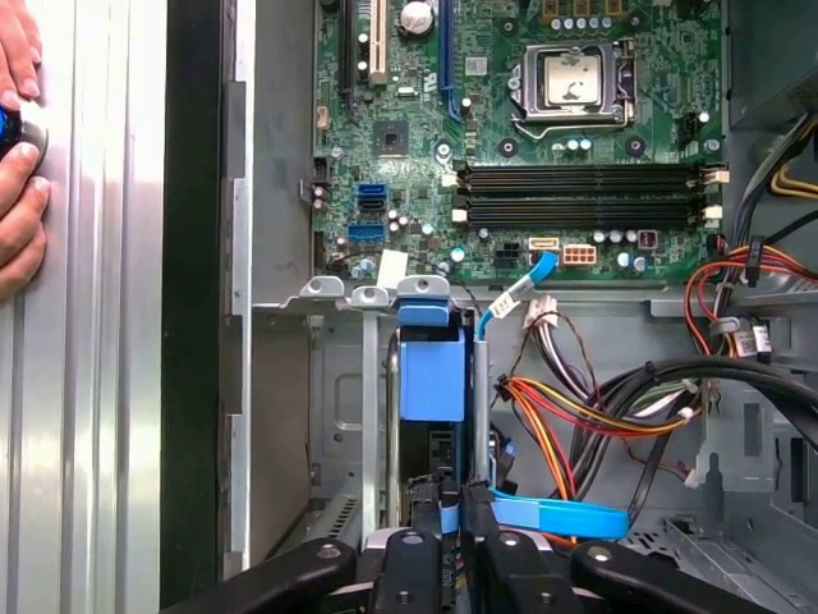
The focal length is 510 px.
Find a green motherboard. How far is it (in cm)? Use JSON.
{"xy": [399, 131], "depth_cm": 31.6}
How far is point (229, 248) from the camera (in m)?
0.164
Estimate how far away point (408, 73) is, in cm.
31.6
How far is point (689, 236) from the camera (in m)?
0.300
